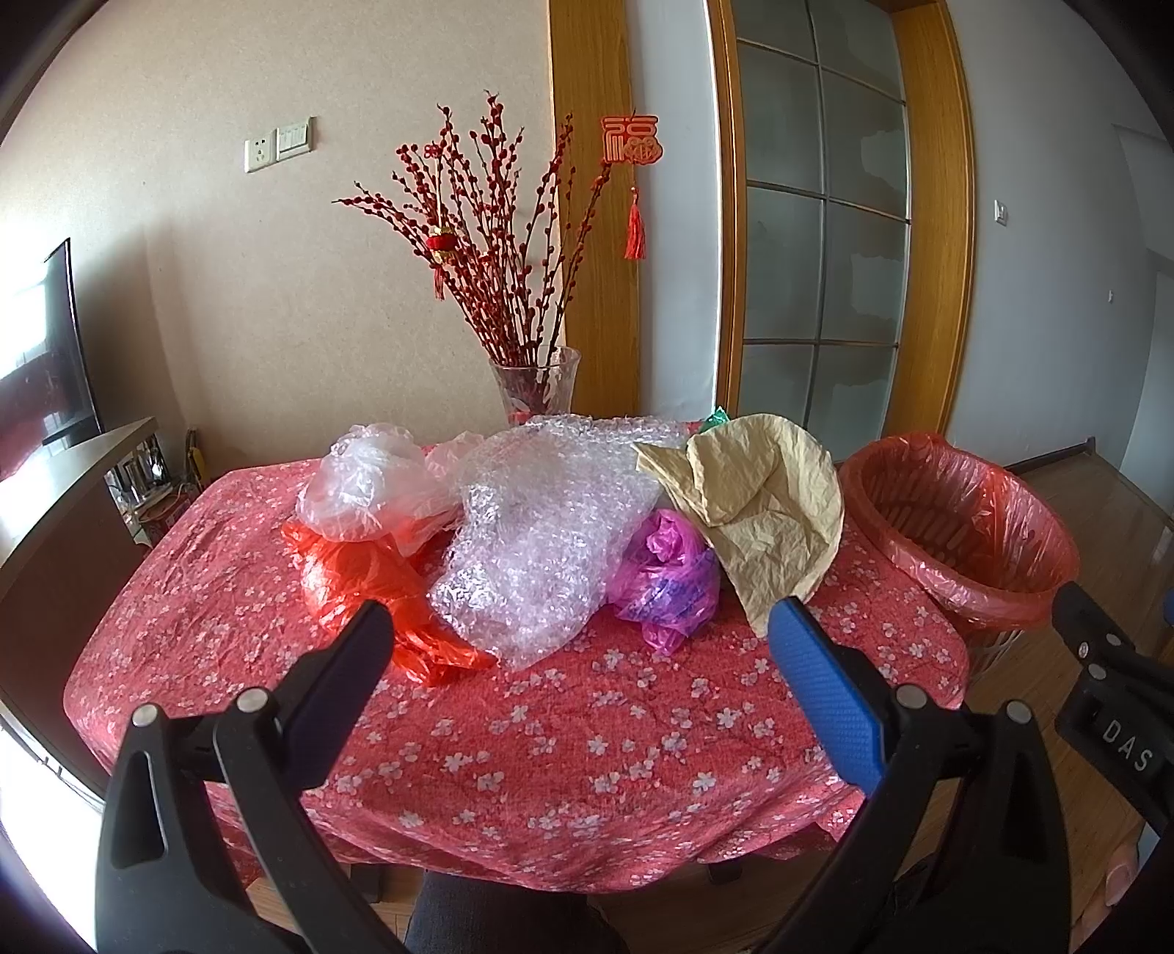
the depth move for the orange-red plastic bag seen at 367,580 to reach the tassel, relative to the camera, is farther
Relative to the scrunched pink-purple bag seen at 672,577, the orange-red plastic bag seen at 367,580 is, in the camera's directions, 17.4 cm to the left, 0.8 cm down and 0.8 cm forward.
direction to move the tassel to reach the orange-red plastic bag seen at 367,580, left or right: left
